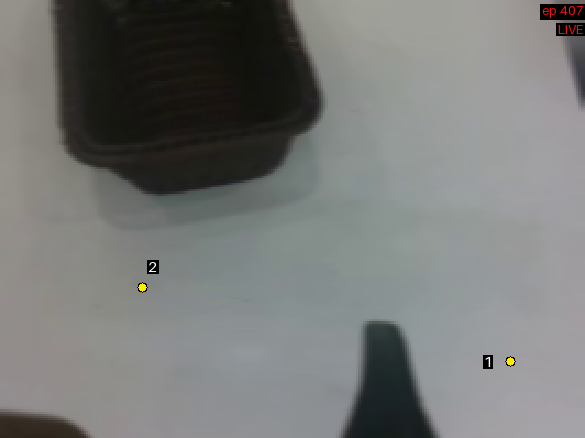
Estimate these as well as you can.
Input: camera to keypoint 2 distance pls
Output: Keypoint 2 has a depth from the camera of 458 millimetres.
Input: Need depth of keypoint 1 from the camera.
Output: The range from the camera to keypoint 1 is 443 millimetres.
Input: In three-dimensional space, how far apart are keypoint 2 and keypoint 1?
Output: Keypoint 1 lies at a distance from keypoint 2 of about 301 millimetres.
